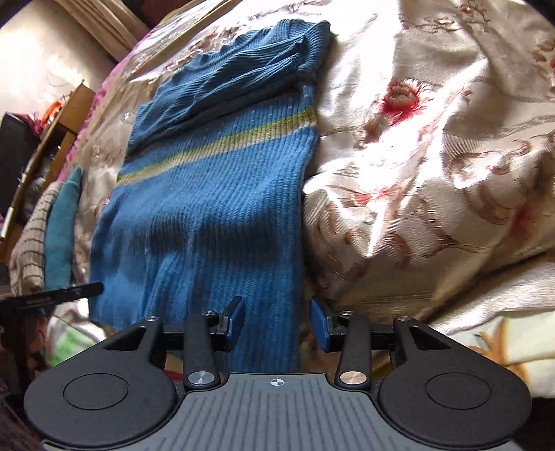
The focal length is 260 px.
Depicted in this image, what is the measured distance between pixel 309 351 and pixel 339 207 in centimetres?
9.1

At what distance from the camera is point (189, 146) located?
0.28m

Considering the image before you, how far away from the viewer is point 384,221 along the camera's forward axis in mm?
130

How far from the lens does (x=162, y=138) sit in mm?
316

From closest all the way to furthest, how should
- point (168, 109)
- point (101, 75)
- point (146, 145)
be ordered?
point (168, 109) < point (146, 145) < point (101, 75)

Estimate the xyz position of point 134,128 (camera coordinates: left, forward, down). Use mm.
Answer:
(251, 369, -193)

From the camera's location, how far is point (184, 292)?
194 millimetres

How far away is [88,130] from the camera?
69.6cm

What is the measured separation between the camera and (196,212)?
20.3 centimetres

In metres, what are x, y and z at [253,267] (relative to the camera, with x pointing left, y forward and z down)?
(0.017, 0.175, 0.019)

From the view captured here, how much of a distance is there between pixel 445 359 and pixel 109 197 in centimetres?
46.1

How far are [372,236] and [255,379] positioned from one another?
10.0 centimetres

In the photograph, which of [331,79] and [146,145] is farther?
[146,145]

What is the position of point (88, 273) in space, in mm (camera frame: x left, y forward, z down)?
(300, 326, 54)

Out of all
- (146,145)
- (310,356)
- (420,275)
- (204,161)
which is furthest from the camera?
(146,145)

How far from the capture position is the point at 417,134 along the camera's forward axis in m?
0.15

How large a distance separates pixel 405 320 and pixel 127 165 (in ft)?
1.40

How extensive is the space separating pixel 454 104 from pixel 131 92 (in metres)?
0.68

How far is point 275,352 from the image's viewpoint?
0.16 metres

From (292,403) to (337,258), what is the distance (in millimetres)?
100

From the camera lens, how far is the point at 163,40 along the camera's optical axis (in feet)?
2.32

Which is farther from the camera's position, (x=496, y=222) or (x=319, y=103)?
(x=319, y=103)

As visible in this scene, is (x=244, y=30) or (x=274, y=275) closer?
(x=274, y=275)
